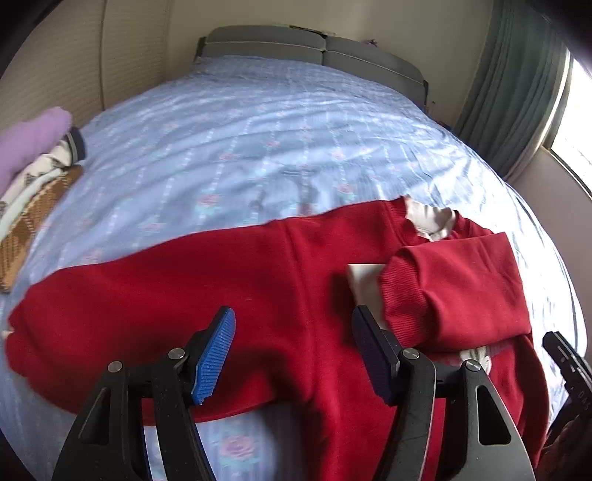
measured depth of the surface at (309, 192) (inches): 9.9
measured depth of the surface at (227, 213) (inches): 8.5
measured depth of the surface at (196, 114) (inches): 14.9
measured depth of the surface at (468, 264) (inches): 8.3
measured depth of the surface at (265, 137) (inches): 12.6
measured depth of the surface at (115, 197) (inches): 8.0
